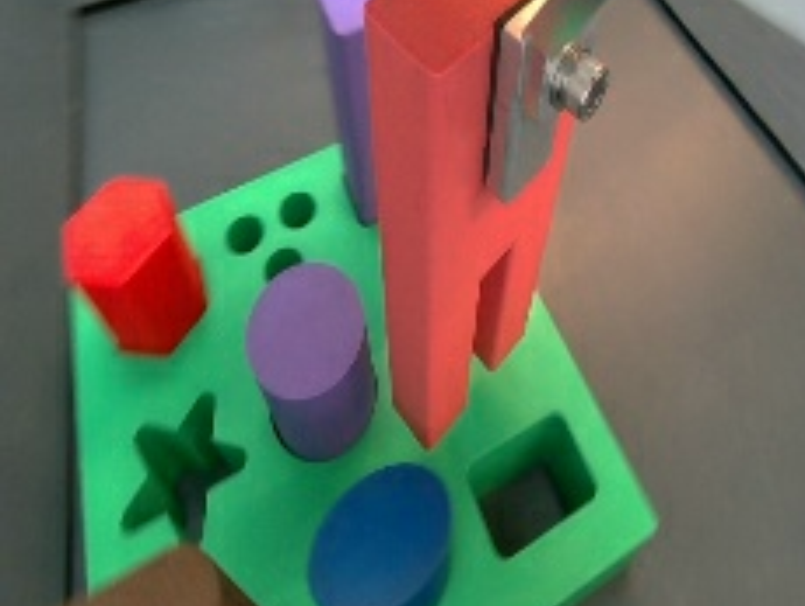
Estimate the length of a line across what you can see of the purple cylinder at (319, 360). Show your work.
Physical size: about 4.6 cm
Edge pixels: (256, 373), (369, 350)
Size in pixels = sqrt((369 - 256)^2 + (373 - 350)^2) = 115 px
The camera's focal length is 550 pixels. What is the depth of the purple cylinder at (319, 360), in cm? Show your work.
Depth = focal length * physical size / size in pixels = 550 * 4.6 / 115 = 22.0 cm
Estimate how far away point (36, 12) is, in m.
0.456
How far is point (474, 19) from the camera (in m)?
0.121
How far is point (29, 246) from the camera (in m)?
0.341
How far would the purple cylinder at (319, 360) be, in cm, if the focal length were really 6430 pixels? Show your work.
Depth = focal length * physical size / size in pixels = 6430 * 4.6 / 115 = 257.2 cm
